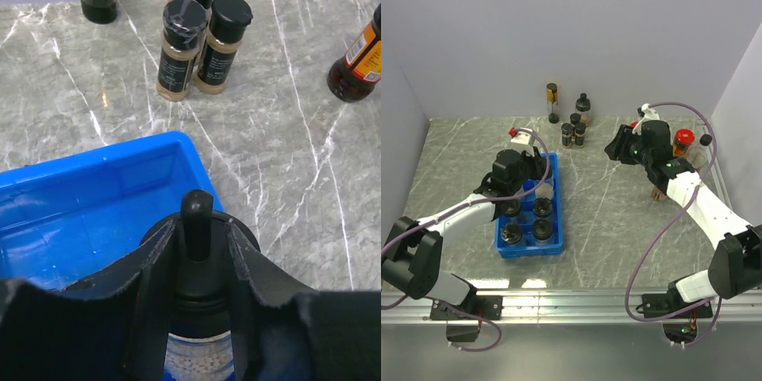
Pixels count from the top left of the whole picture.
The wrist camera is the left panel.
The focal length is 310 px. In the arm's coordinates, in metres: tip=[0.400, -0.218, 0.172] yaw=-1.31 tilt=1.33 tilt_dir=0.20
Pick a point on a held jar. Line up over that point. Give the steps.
Held jar: at (197, 355)
Going straight down, the gripper lands at: (201, 229)
Gap right in the image: about 0.007 m
Gap up in the image: about -0.056 m
Image right, in the arm's axes = (cos(yaw), sin(yaw)) = (cos(-1.31), sin(-1.31)) = (0.258, -0.966)
Image up, in the arm's axes = (-sin(yaw), cos(yaw)) = (0.966, 0.258)
Move = gap right * image right + gap up * image up = 0.007 * (0.258, -0.966) + (-0.056) * (0.966, 0.258) = (-0.052, -0.021) m
New position = tip + move = (0.400, -0.218) + (-0.052, -0.021) = (0.348, -0.239) m
Distance to move = sqrt((-0.052)^2 + (-0.021)^2) = 0.056 m
Already lined up (within 0.02 m)? 0.056 >= 0.02, so no
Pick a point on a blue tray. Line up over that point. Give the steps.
Blue tray: at (57, 199)
Going straight down, the gripper lands at: (201, 229)
Gap right in the image: about -0.098 m
Gap up in the image: about 0.053 m
Image right, in the arm's axes = (cos(yaw), sin(yaw)) = (cos(-1.31), sin(-1.31)) = (0.258, -0.966)
Image up, in the arm's axes = (-sin(yaw), cos(yaw)) = (0.966, 0.258)
Move = gap right * image right + gap up * image up = -0.098 * (0.258, -0.966) + 0.053 * (0.966, 0.258) = (0.026, 0.108) m
New position = tip + move = (0.400, -0.218) + (0.026, 0.108) = (0.426, -0.110) m
Distance to move = sqrt(0.026^2 + 0.108^2) = 0.111 m
Already lined up (within 0.02 m)? 0.111 >= 0.02, so no
